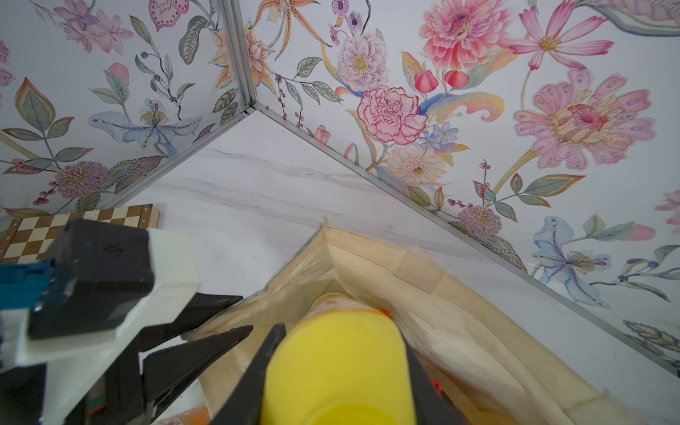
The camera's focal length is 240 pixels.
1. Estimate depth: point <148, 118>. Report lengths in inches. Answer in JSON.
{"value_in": 21.5}
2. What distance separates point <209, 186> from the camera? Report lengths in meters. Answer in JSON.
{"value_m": 0.565}
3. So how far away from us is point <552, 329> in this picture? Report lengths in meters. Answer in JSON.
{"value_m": 0.483}
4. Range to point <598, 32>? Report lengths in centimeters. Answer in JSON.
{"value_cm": 28.9}
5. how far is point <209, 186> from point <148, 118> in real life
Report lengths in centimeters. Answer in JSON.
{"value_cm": 19.7}
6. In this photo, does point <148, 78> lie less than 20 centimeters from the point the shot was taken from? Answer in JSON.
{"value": false}
